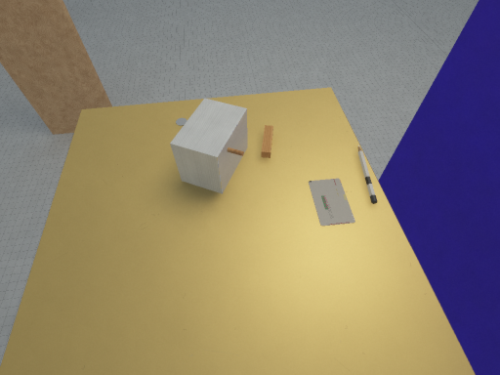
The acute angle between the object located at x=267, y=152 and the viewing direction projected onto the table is 7 deg.
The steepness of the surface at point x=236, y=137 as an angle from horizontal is 89 deg.
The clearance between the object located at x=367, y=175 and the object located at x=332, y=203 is 34 mm.
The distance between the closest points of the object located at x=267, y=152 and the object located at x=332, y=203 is 82 mm.
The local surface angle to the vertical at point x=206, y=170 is 0 deg.
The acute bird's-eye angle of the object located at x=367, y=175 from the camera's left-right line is 89 deg.
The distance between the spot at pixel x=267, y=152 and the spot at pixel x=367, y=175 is 172 mm.
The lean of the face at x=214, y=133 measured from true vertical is 90 deg.
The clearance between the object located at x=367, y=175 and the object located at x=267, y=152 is 154 mm.
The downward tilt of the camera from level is 53 deg.
